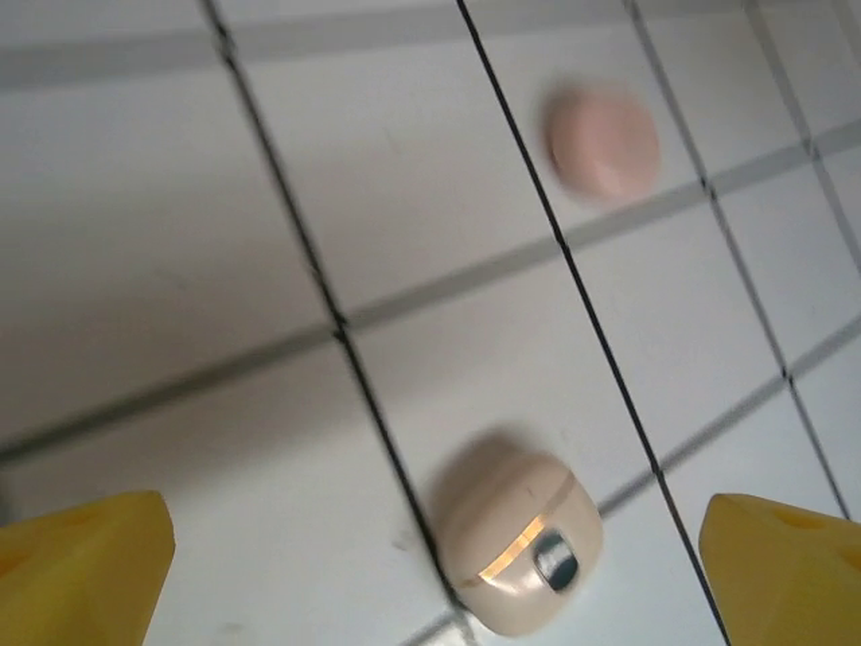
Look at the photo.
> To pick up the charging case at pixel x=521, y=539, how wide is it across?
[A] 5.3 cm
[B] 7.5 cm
[A] 5.3 cm
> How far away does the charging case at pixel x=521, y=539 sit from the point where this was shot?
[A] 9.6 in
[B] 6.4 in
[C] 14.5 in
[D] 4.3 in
[B] 6.4 in
